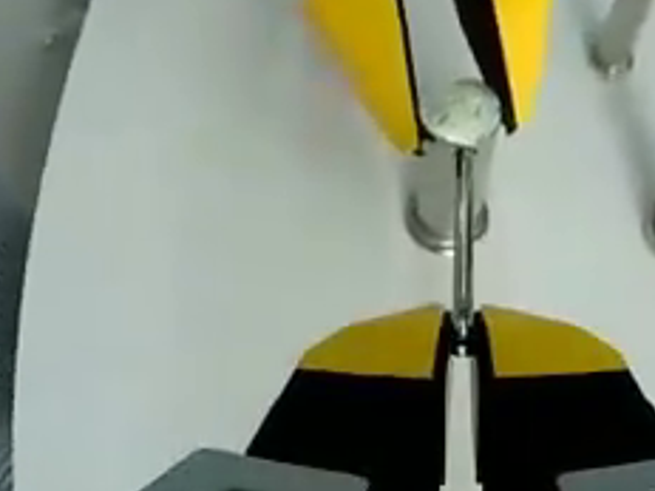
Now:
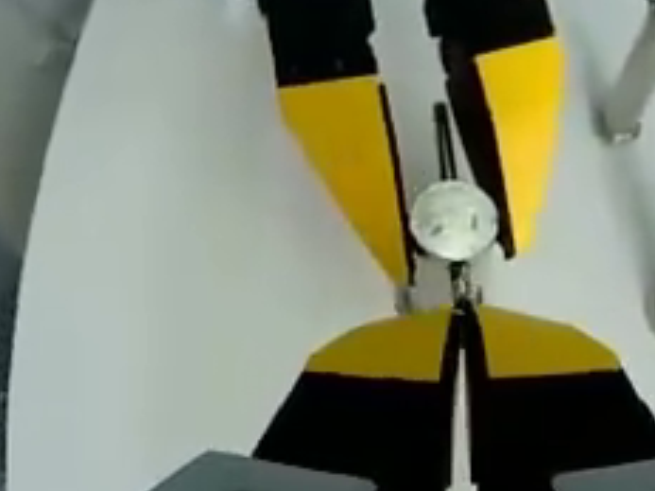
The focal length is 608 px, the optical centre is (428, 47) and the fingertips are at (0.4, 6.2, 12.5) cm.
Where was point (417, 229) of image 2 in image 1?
[426, 116]
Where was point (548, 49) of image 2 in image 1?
out of view
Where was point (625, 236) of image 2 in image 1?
[621, 165]
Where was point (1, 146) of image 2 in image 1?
[11, 116]
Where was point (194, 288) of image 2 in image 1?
[205, 225]
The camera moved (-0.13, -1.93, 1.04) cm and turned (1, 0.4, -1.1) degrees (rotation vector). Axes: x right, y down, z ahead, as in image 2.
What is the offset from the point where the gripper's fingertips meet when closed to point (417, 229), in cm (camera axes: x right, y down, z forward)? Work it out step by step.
In image 1: (426, 116)
Lens distortion: small
With the camera's turn undone = (426, 116) rotated by (-1, -0.4, 1.1) degrees = (420, 127)
Disparity in y = 127 - 229 = -102 px
Pixels from centre = 127 - 47 = 80 px
Depth = (focal length × move down - pixels from centre × move ahead) / disparity = (608 × (-1.93) - 80 × 1.04) / (-102) = (-1173.44 - 83.2) / (-102) = -1256.64 / (-102) = 12.3 cm
Right of the camera = (x - centre x) × depth / focal length = (417 - 428) × 12.3 / 608 = -0.2 cm
Down from the camera = (y - centre y) × depth / focal length = (229 - 47) × 12.3 / 608 = 3.7 cm
From the fingertips = (right, down, depth) - fingertips = (-0.2, 3.7, 12.3) - (0.4, 6.2, 12.5) = (-0.6, -2.5, -0.2) cm
Between the fingers? no
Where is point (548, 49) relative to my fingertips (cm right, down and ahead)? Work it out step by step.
In image 1: out of view, so can't triangulate
Estimated depth ≈ 13.2 cm
Right of the camera = (x - centre x) × depth / focal length = (548 - 428) × 13.2 / 608 = 2.6 cm
Down from the camera = (y - centre y) × depth / focal length = (49 - 47) × 13.2 / 608 = 0.0 cm
From the fingertips = (right, down, depth) - fingertips = (2.6, 0.0, 13.2) - (0.4, 6.2, 12.5) = (2.2, -6.2, 0.7) cm
Between the fingers? no
